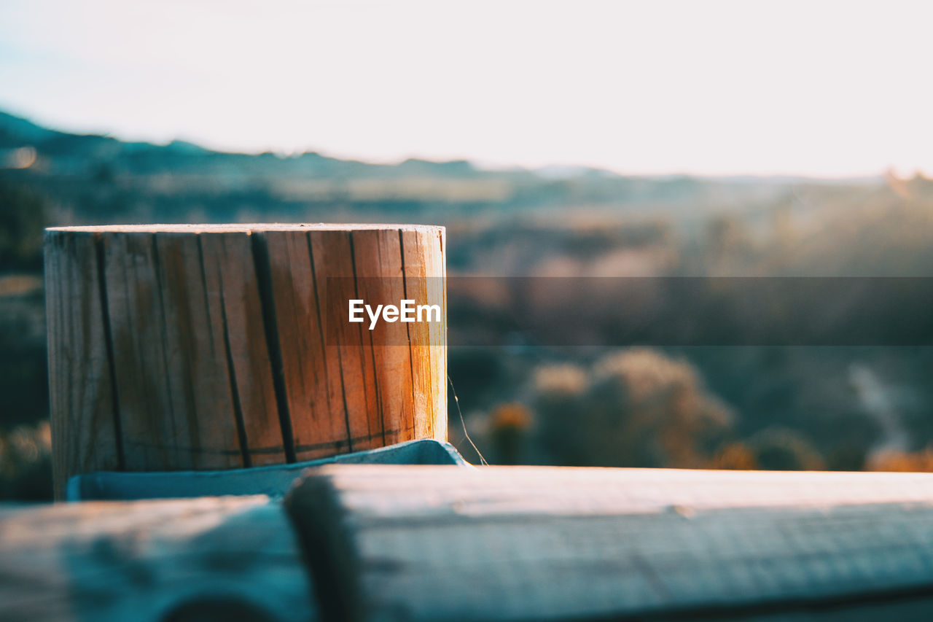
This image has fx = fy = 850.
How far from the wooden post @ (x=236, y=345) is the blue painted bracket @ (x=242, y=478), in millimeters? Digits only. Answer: 34
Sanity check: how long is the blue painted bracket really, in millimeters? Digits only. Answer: 98
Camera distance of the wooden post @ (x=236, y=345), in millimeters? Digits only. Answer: 218
